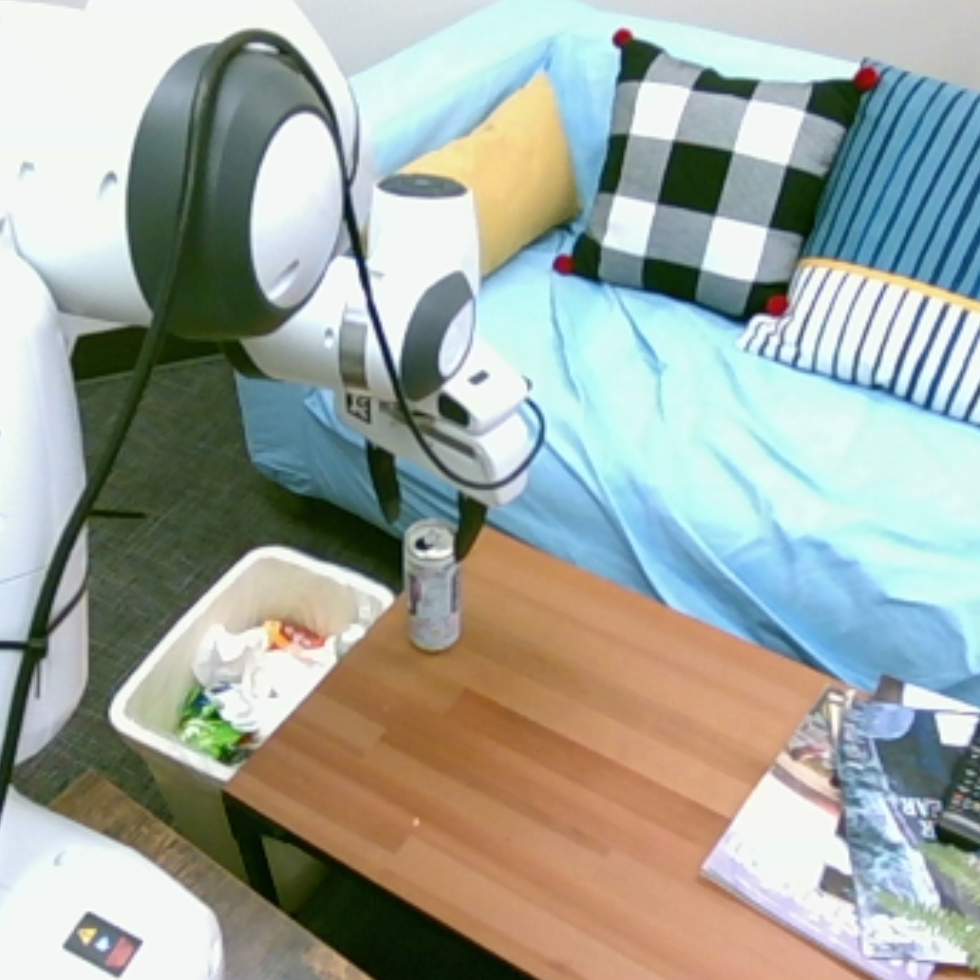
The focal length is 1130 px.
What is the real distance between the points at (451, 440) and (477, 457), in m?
0.03
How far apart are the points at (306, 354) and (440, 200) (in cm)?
14.6
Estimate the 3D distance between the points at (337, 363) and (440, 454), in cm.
18.6
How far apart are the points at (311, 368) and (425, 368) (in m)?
0.08
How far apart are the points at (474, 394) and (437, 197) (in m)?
0.15
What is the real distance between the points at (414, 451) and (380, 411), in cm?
4.6
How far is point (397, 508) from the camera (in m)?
1.08
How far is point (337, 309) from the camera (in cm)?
78.5
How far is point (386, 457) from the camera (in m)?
1.03
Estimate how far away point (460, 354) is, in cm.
83.1
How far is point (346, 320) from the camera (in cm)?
78.3
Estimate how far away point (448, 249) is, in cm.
81.7
